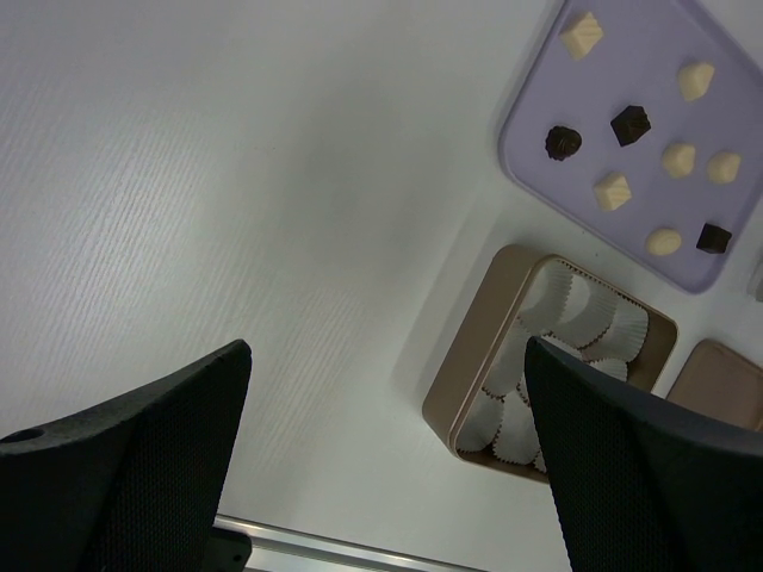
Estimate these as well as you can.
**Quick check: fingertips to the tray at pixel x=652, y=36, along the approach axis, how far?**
0.355 metres

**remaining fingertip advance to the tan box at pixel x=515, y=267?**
0.176 metres

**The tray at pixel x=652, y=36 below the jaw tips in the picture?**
no

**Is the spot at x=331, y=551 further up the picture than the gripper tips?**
no

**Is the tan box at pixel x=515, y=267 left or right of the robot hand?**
right

